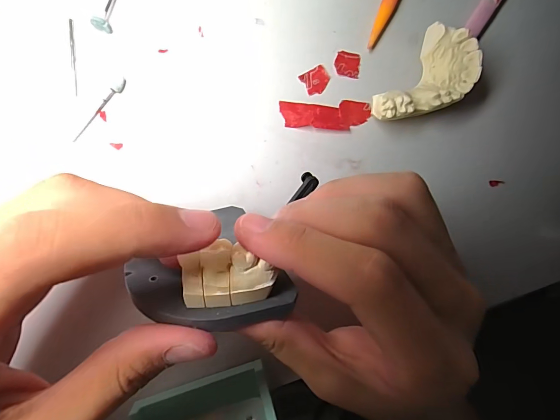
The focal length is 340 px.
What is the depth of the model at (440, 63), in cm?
20.1
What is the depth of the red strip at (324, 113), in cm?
20.7
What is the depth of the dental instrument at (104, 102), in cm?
19.1
